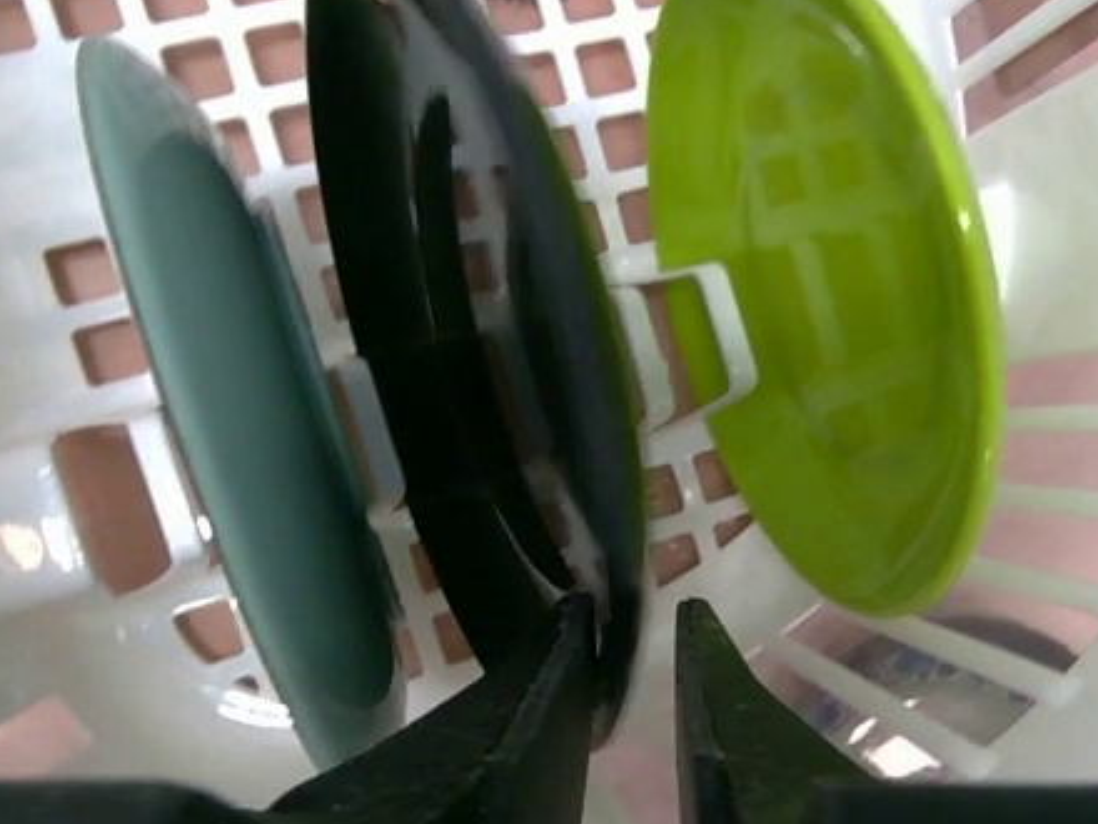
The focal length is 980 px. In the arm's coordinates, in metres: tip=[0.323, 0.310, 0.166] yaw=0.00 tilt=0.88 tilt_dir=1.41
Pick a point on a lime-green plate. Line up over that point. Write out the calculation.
Lime-green plate: pixel (807, 161)
Going straight down, the gripper lands at: (632, 623)
Error right in the picture: about 0.045 m
Error up in the picture: about 0.091 m
Picture right, in the arm's axes = (cos(yaw), sin(yaw)) = (cos(0.00), sin(0.00)) = (1.000, 0.000)
Picture up, in the arm's axes = (-sin(yaw), cos(yaw)) = (0.000, 1.000)
Move = error right * picture right + error up * picture up = 0.045 * (1.000, 0.000) + 0.091 * (0.000, 1.000) = (0.045, 0.091) m
New position = tip + move = (0.323, 0.310) + (0.045, 0.091) = (0.368, 0.401) m
Length of the move = sqrt(0.045^2 + 0.091^2) = 0.102 m
Lined up before the move (within 0.02 m)? 0.102 >= 0.02, so no
